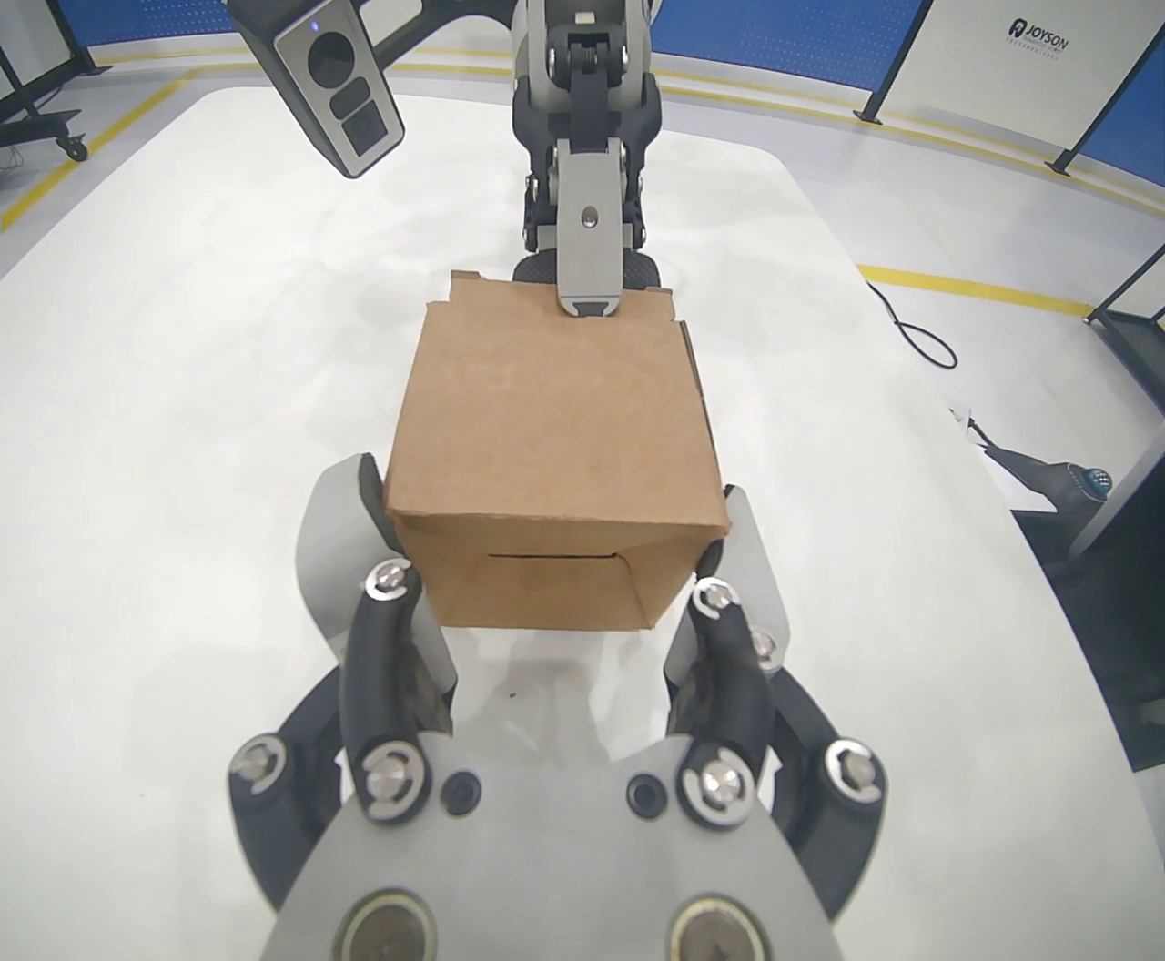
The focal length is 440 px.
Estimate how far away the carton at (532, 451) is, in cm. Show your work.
Actual size ≈ 7.9 cm
Edges: (393, 448), (716, 456)
Size in the image = √((716 - 393)² + (456 - 448)²) = 323 px
Depth = focal length × actual size / size in the image = 440 × 7.9 / 323 = 10.8 cm
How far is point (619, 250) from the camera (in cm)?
13.3
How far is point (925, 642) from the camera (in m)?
0.178
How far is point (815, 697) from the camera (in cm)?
16.2
